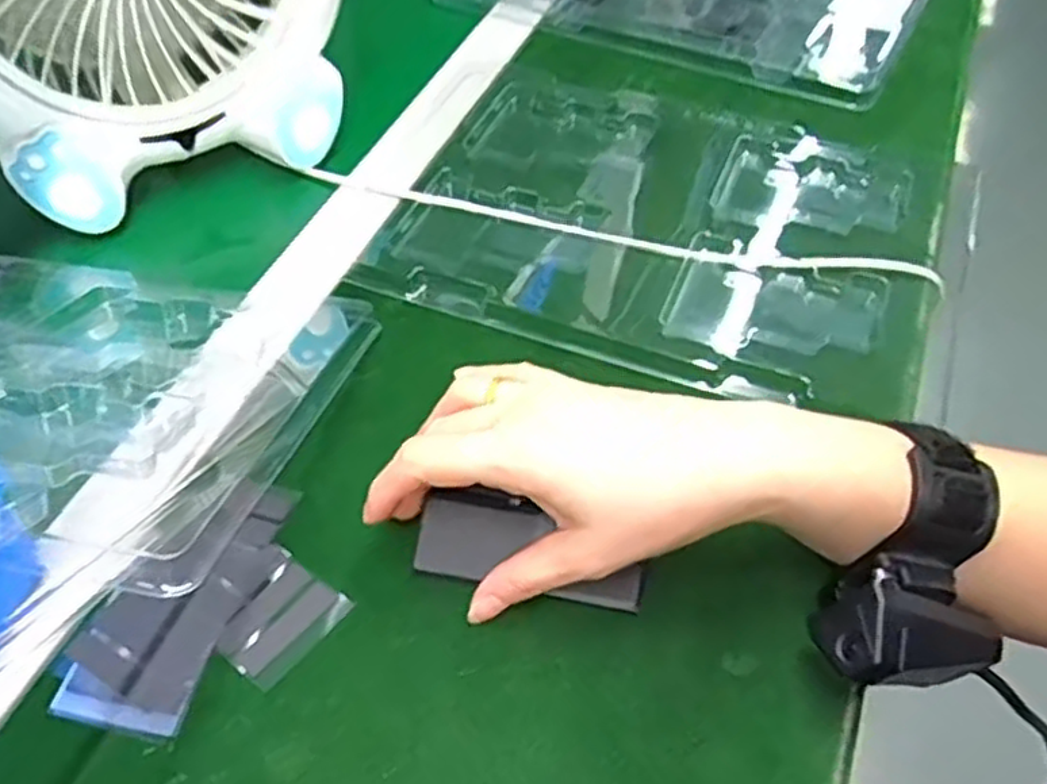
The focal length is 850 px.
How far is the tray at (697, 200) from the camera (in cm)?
49.8
